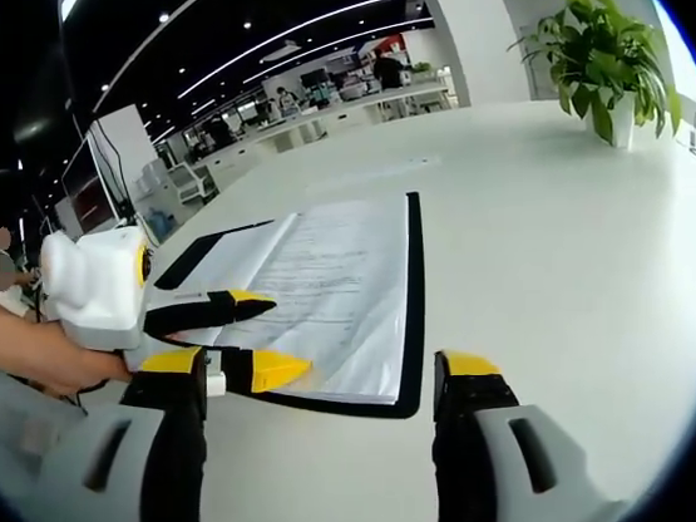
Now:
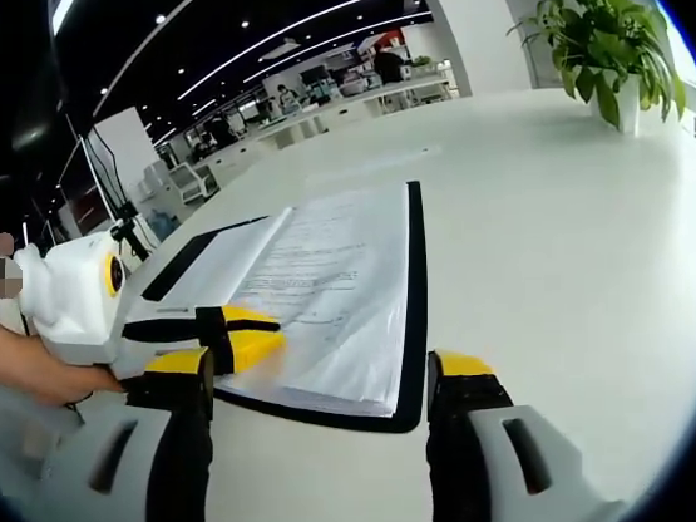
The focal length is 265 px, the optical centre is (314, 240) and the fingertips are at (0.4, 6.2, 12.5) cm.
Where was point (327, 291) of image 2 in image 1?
[334, 294]
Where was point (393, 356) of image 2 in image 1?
[397, 353]
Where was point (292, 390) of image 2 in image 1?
[303, 383]
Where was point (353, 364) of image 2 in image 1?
[362, 362]
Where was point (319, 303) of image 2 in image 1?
[326, 304]
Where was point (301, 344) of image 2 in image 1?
[311, 342]
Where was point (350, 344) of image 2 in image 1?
[358, 343]
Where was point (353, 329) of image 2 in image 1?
[359, 329]
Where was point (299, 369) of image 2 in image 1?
[309, 365]
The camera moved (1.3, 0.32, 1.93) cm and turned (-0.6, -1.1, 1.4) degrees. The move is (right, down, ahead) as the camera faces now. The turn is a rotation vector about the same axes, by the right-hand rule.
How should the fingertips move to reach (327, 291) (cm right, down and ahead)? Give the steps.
Match in image 1: (334, 294)
Lens distortion: small
Corrected for the turn = (334, 294) rotated by (0.6, 1.1, -1.4) degrees = (340, 291)
Parallax in x = 340 - 327 = 13 px
Pixels from centre = 340 - 314 = 26 px
Depth = (focal length × move right - pixels from centre × move ahead) / parallax = (265 × 1.3 - 26 × 1.93) / 13 = (344.5 - 50.18) / 13 = 294.32 / 13 = 22.6 cm
Right of the camera = (x - centre x) × depth / focal length = (327 - 314) × 22.6 / 265 = 1.1 cm
Down from the camera = (y - centre y) × depth / focal length = (291 - 240) × 22.6 / 265 = 4.3 cm
From the fingertips = (right, down, depth) - fingertips = (1.1, 4.3, 22.6) - (0.4, 6.2, 12.5) = (0.7, -1.9, 10.1) cm
Between the fingers? no
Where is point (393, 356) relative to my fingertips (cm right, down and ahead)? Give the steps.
Match in image 1: (397, 353)
Lens distortion: too large to triangulate
Depth ≈ 14.9 cm
Right of the camera ≈ 4.9 cm
Down from the camera ≈ 7.3 cm
From the fingertips = (right, down, depth) - fingertips = (4.9, 7.3, 14.9) - (0.4, 6.2, 12.5) = (4.5, 1.1, 2.4) cm
Between the fingers? no
